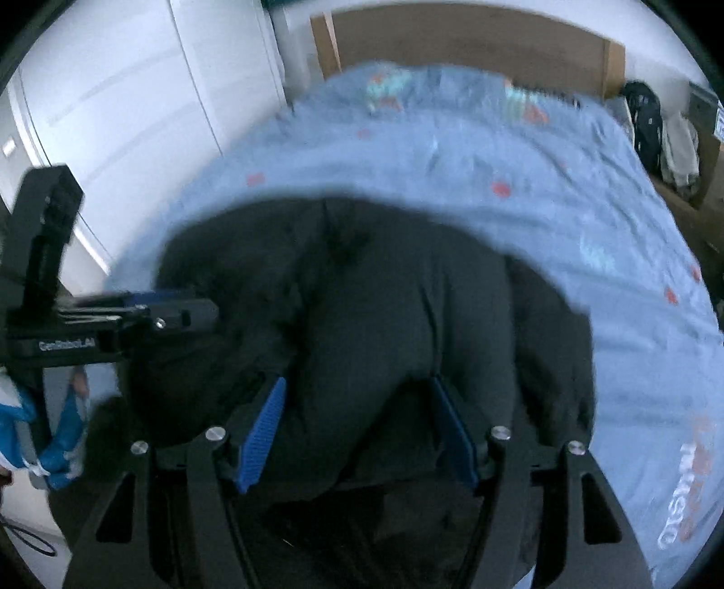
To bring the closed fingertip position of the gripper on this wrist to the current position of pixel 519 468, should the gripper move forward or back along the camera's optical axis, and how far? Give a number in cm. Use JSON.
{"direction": "back", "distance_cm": 7.4}

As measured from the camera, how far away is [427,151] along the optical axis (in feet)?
1.757

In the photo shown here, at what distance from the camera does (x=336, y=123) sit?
732 millimetres

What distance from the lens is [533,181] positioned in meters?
0.423

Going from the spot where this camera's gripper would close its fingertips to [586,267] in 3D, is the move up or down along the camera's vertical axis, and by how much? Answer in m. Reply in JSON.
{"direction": "up", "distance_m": 0.092}

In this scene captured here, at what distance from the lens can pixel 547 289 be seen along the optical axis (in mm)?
198

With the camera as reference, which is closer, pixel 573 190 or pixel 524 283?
pixel 524 283

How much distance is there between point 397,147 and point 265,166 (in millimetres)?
324

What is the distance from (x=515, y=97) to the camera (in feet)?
2.135

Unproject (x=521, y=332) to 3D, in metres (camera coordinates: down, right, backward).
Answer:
(0.018, 0.118, -0.178)

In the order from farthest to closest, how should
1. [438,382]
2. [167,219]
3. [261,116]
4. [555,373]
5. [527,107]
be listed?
[261,116] > [527,107] > [167,219] > [555,373] > [438,382]

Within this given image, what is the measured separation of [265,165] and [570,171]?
72.5cm

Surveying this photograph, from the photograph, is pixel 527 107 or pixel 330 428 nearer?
pixel 330 428

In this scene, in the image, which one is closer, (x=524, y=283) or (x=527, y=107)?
(x=524, y=283)

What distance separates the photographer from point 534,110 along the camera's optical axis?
62.7cm

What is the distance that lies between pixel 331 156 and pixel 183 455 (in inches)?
24.94

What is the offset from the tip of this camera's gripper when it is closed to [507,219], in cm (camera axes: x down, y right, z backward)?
(-16.9, 22.4, -23.8)

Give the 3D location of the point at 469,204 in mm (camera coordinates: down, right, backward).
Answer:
(-162, 176, -397)

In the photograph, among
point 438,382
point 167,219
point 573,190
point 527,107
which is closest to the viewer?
point 438,382

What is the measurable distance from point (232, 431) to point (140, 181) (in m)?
1.108

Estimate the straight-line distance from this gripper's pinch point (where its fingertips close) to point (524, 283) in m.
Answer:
0.161

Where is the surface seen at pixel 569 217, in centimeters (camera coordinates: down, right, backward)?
(-15.3, 36.2, -36.0)

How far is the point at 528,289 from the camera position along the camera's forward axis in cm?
19.7

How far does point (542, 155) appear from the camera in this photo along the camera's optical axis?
19.38 inches

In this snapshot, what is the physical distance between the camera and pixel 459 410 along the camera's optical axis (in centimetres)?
8.7

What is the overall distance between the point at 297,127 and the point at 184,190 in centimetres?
41.3

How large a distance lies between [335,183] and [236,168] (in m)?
0.358
